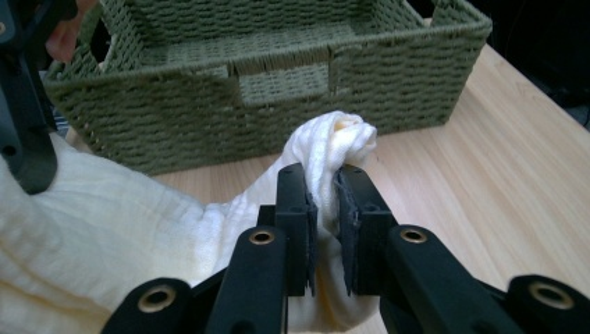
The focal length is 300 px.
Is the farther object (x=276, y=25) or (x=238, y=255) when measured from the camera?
(x=276, y=25)

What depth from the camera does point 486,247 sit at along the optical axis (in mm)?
261

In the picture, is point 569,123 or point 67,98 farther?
point 569,123

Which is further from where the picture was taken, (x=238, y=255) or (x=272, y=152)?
(x=272, y=152)

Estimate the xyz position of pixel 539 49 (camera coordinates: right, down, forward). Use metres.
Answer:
(1.118, -0.536, 1.372)

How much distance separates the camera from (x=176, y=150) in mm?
300

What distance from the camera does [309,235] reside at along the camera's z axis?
7.7 centimetres

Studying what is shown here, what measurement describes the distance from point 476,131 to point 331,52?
20.9cm

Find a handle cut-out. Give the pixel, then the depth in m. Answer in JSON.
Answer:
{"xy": [283, 82], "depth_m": 0.407}

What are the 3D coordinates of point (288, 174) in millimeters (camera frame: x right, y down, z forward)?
(-2, 2, 91)

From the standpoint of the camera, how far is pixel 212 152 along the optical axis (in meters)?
0.311

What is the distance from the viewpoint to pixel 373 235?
0.235 ft

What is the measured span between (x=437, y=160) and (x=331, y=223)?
0.886 feet

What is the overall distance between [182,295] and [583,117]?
1706 mm

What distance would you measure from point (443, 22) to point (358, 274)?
0.347 metres

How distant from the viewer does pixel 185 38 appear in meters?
0.466

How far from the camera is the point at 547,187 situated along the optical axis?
29.7 centimetres

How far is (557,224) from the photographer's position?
27.2 centimetres
